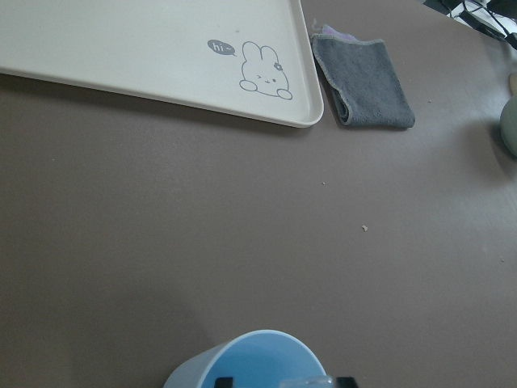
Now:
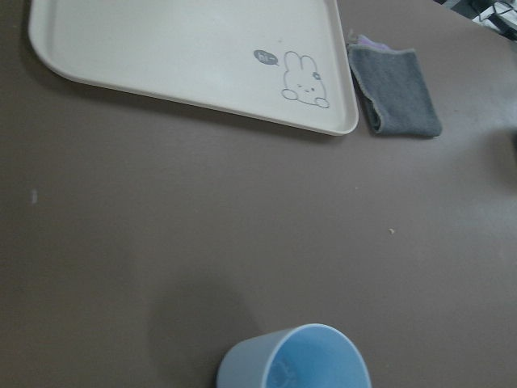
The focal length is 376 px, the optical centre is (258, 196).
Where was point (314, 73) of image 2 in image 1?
[276, 64]
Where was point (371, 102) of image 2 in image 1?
[339, 92]
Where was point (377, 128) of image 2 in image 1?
[345, 119]
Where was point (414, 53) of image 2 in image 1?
[382, 43]
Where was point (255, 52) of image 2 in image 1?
[209, 41]
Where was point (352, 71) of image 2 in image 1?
[317, 61]
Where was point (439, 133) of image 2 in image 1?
[413, 124]
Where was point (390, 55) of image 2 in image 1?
[357, 45]
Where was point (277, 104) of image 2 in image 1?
[234, 95]
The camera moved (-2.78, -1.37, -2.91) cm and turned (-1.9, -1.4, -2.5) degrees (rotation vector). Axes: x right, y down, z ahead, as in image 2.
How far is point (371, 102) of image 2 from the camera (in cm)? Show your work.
Match in image 1: (339, 92)
Lens distortion: small
Without the rotation = (339, 92) rotated by (1.9, 1.4, 2.5) degrees = (354, 82)
Shift in y = 82 - 102 = -20 px
Pixels from centre = 82 - 196 = -114 px
Depth = (focal length × move down - pixels from centre × move ahead) / shift = (376 × (-1.37) - (-114) × (-2.91)) / (-20) = (-515.12 - 331.74) / (-20) = -846.86 / (-20) = 42.3 cm
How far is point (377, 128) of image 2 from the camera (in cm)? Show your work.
Match in image 1: (345, 119)
Lens distortion: small
Without the rotation = (345, 119) rotated by (1.9, 1.4, 2.5) degrees = (359, 110)
Shift in x = 359 - 377 = -18 px
Pixels from centre = 359 - 258 = 101 px
Depth = (focal length × move right - pixels from centre × move ahead) / shift = (376 × (-2.78) - 101 × (-2.91)) / (-18) = (-1045.28 - (-293.91)) / (-18) = -751.37 / (-18) = 41.7 cm
